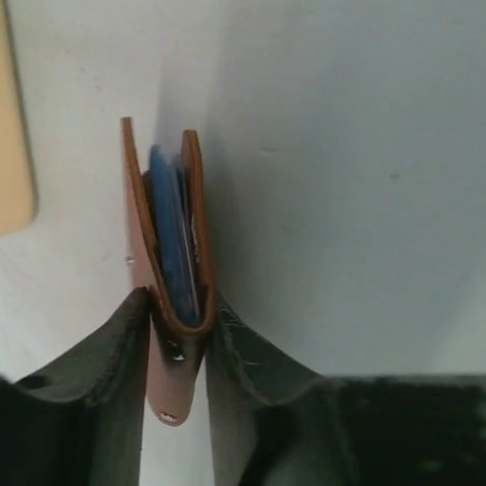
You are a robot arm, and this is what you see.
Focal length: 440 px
Report fingertip-to-card holder near (177, 339) range. In mm, please. Format: JSON
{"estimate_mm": 22}
